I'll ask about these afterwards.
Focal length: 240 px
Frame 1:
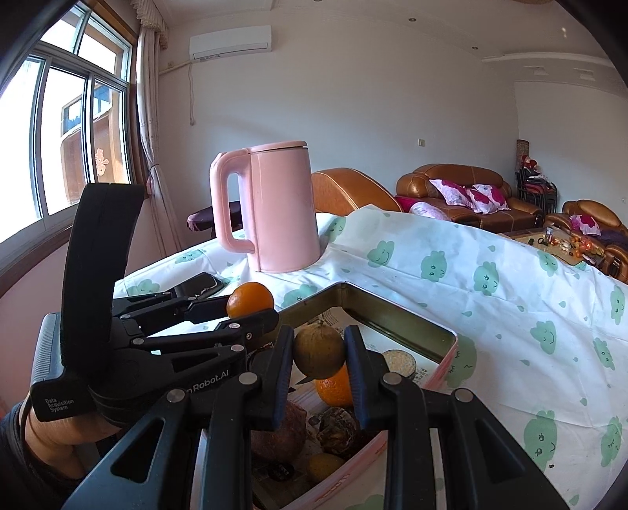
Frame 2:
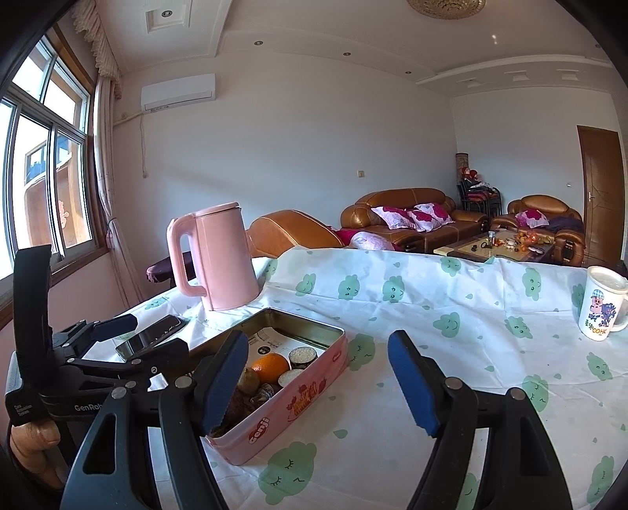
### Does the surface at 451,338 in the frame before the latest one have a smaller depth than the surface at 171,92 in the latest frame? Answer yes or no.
yes

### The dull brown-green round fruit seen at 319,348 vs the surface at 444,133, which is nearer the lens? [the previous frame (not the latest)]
dull brown-green round fruit seen at 319,348

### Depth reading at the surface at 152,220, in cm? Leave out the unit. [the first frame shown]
169.2

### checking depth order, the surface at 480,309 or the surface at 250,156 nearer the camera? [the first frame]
surface at 480,309

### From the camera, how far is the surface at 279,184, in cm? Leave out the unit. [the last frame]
250.0

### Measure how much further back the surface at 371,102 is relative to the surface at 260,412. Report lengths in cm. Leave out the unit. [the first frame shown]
205.6

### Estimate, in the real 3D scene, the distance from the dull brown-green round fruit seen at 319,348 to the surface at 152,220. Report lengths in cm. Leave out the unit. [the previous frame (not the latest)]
217.9

